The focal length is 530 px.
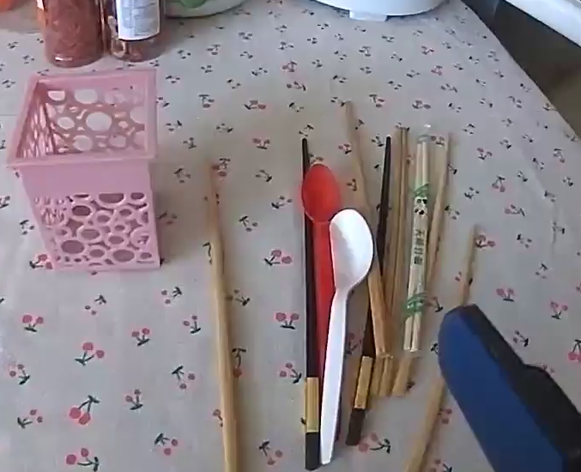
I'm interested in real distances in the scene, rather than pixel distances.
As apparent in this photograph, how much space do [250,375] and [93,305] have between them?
102mm

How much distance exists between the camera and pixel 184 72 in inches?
17.53

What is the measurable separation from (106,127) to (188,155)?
8.9 cm

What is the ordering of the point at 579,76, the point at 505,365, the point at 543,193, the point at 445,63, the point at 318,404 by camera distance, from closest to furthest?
the point at 505,365, the point at 318,404, the point at 543,193, the point at 445,63, the point at 579,76

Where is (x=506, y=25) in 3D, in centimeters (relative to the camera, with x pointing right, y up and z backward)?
(33.7, 30.2, -70.6)

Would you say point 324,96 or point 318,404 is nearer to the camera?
point 318,404

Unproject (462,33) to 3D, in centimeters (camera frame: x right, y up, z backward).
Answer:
(20.3, 22.2, -54.7)

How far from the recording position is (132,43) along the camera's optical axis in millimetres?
432

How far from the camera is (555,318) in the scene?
326 millimetres

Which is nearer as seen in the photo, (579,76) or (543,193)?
(543,193)

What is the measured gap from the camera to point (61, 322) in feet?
0.943

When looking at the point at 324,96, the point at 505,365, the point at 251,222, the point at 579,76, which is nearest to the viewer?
the point at 505,365

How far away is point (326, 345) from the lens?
0.962 feet

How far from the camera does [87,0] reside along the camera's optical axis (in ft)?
1.279

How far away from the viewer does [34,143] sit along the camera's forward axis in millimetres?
265

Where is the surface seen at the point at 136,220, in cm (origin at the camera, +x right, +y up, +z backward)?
(-8.4, 0.8, -28.2)

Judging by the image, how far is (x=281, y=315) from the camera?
1.022ft

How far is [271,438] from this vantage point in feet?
0.865

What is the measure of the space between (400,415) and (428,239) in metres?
0.127

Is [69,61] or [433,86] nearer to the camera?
[69,61]

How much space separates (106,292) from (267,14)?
35.5 centimetres

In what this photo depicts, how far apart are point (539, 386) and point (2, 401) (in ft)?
0.872

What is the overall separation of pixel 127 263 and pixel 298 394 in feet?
0.421
